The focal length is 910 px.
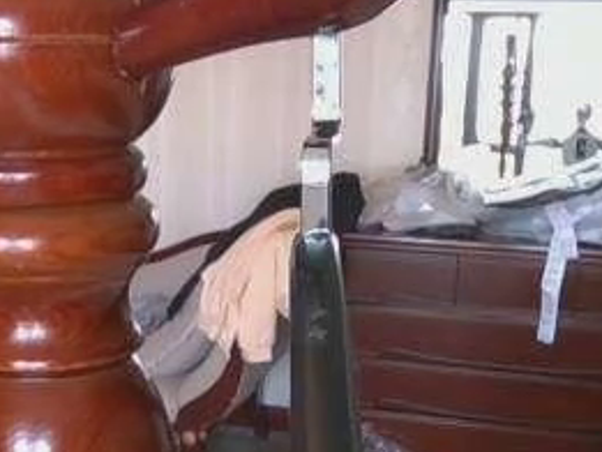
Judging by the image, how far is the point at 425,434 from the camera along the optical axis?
2957 mm

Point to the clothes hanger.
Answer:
(330, 430)

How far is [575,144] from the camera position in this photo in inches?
124.53

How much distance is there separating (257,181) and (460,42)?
873 millimetres

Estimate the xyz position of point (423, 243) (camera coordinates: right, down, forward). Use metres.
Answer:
(0.380, 0.061, 2.874)

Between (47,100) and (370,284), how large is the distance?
269.6cm

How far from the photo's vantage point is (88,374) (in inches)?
11.55

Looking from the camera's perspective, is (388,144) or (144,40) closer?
(144,40)

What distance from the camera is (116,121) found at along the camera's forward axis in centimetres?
27.9

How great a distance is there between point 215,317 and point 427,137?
102.9 centimetres

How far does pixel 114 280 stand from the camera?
11.59 inches

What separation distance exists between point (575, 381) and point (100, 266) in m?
2.737

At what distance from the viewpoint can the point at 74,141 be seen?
0.901ft

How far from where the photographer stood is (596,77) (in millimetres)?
3121

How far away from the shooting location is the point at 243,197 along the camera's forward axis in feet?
11.495

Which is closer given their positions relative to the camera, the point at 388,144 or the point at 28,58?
the point at 28,58

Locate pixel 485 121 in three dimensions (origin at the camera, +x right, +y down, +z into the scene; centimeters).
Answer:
(62.9, -34.6, 321.7)
